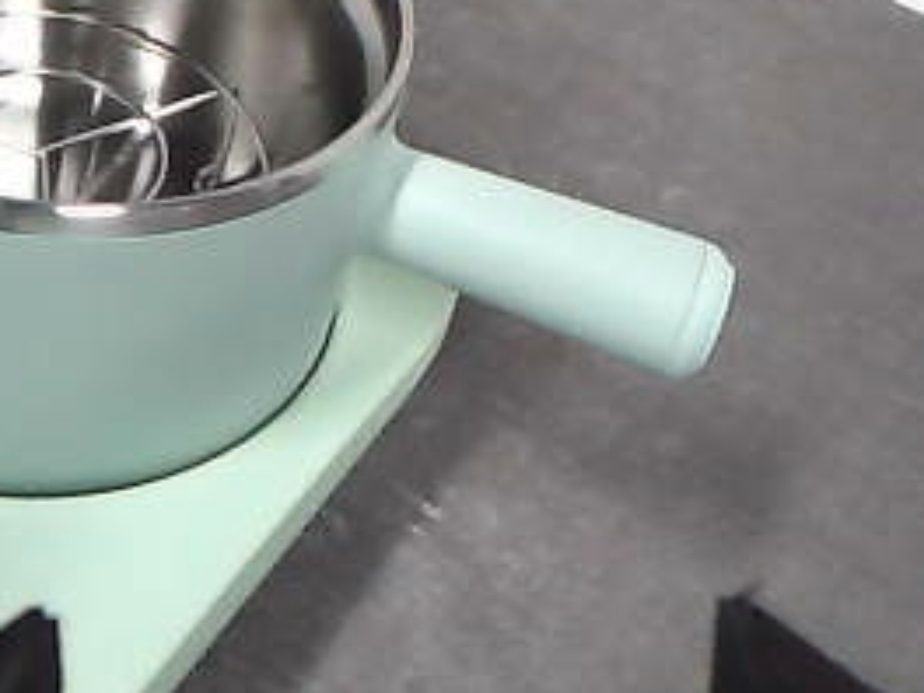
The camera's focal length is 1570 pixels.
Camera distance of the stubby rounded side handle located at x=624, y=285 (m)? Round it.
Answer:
It's 0.34 metres away.
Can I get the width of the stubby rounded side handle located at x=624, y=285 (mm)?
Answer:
It measures about 27 millimetres.
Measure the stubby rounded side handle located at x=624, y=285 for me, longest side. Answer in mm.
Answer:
That's around 76 millimetres.
